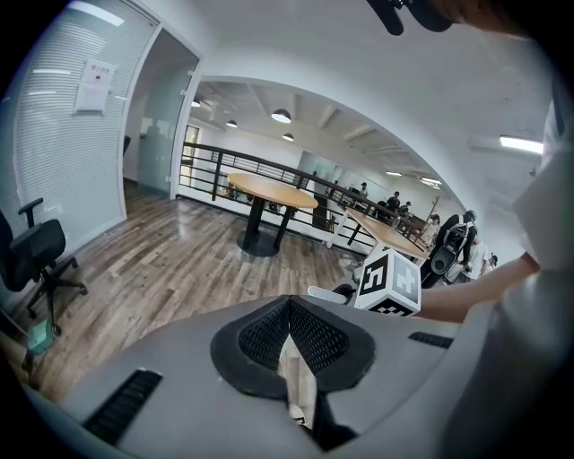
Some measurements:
I need to know: is point (256, 282) nearer the camera than point (221, 160) is? Return a boolean.
True
What's the z-distance of point (326, 237) from the camera? Reply in plain English.
The range from the camera to point (326, 237) is 2.43 m.
Tell me how far it is between point (326, 237) and point (377, 127). Reply in plain English.
From point (326, 237) to point (377, 127) it is 2.06 m.
Please tell me the depth of point (300, 274) as seen from the camera. Reply in plain English.
Relative to the camera, point (300, 274) sits at a depth of 1.45 m.
From this vantage point, how far off is point (264, 239)? Reply in plain English.
The range from the camera to point (264, 239) is 1.80 m.
What's the distance between point (264, 239) and point (277, 253)? Reply in plain English.
The distance of point (264, 239) from point (277, 253) is about 0.28 m.
